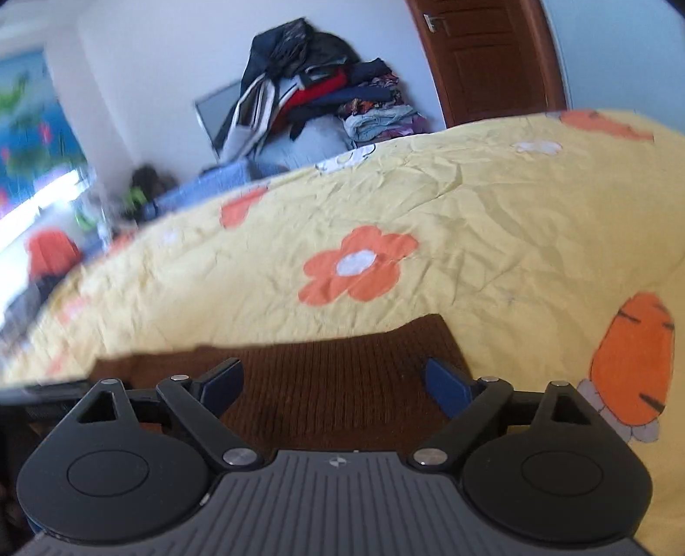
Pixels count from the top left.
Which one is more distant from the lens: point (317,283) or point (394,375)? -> Point (317,283) is the farther one.
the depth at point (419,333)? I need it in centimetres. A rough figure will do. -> I'd estimate 17 centimeters.
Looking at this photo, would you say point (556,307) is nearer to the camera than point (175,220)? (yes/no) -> Yes.
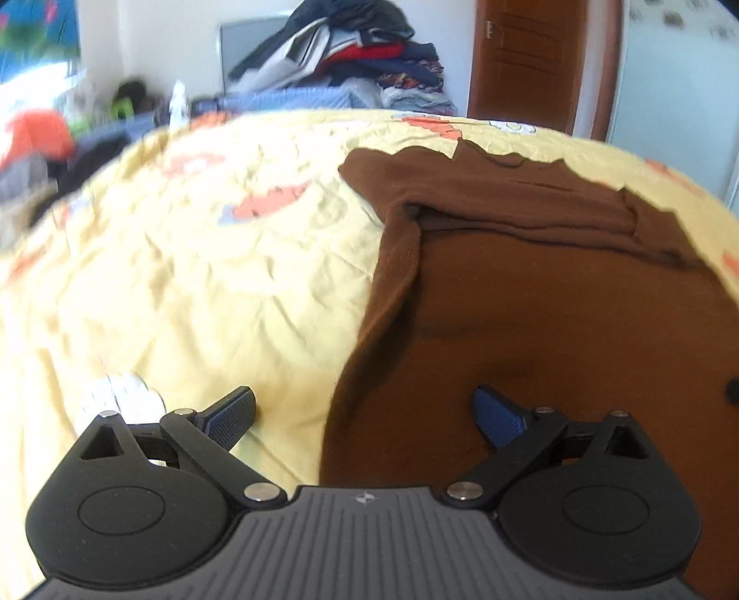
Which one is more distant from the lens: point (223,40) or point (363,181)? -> Point (223,40) is the farther one.
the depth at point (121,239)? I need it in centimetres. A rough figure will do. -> I'd estimate 25 centimeters.
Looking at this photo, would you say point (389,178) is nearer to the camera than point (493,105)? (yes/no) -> Yes.
